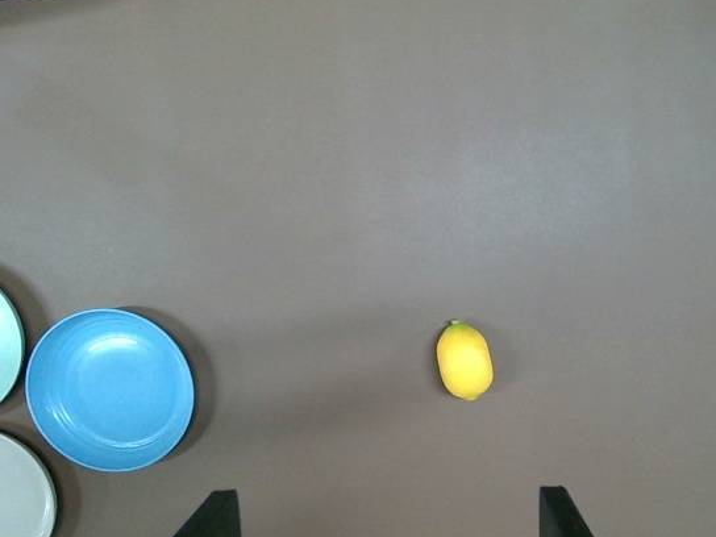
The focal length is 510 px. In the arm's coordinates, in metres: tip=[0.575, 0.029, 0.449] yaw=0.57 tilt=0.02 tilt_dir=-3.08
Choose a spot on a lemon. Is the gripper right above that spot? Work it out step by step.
Lemon: pixel (463, 354)
Spot straight below the gripper: (419, 321)
Error right in the image ≈ 0.048 m
Error up in the image ≈ -0.029 m
Image right, in the arm's axes = (cos(yaw), sin(yaw)) = (cos(0.57), sin(0.57)) = (0.842, 0.540)
Image up, in the arm's axes = (-sin(yaw), cos(yaw)) = (-0.540, 0.842)
Move = error right · image right + error up · image up = 0.048 · (0.842, 0.540) + (-0.029) · (-0.540, 0.842) = (0.056, 0.002) m
Target = tip + move = (0.575, 0.029) + (0.056, 0.002) = (0.631, 0.031) m
Length of the move = √(0.056² + 0.002²) = 0.056 m
Lined up (within 0.02 m)? 0.056 ≥ 0.02, so no
